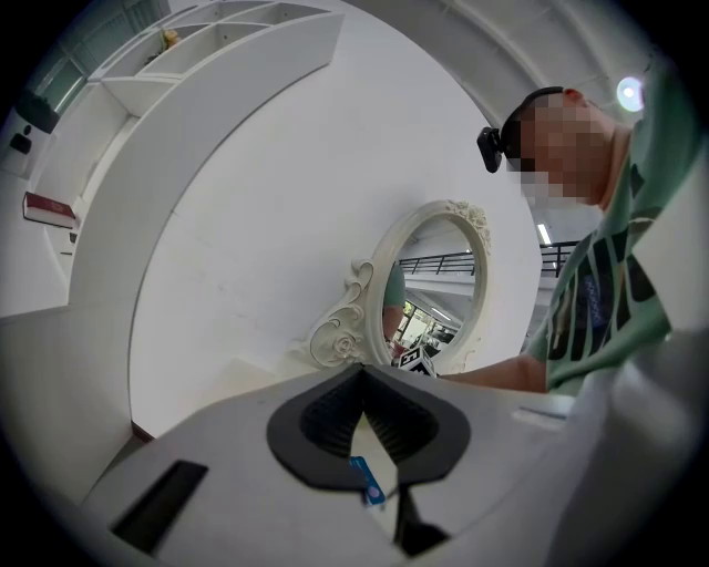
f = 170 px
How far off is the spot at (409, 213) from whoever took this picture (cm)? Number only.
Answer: 49.1
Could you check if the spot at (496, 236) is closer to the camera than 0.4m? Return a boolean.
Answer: false
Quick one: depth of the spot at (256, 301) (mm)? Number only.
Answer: 399
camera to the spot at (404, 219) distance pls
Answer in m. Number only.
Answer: 0.482
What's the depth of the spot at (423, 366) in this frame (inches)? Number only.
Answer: 12.3
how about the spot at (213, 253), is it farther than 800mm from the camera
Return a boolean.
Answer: false
